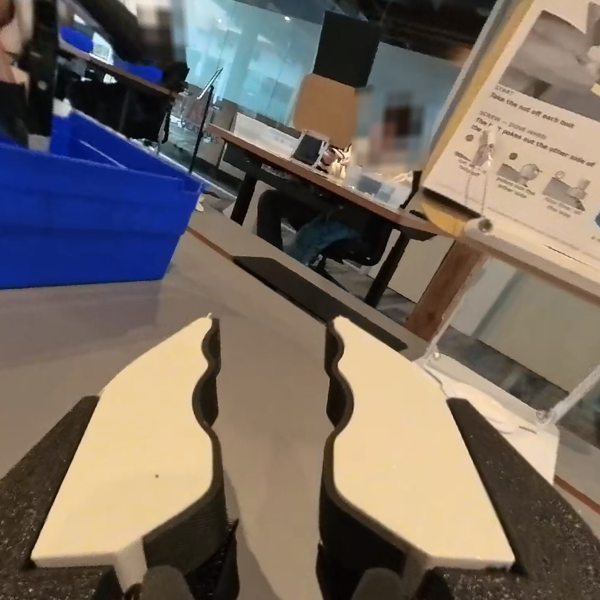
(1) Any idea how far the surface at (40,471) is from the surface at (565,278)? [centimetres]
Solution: 42.0 cm
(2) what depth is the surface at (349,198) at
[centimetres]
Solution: 181.6 cm
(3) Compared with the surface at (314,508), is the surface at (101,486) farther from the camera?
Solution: No
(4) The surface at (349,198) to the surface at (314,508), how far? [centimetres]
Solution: 168.6 cm
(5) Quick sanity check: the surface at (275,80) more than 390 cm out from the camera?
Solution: Yes
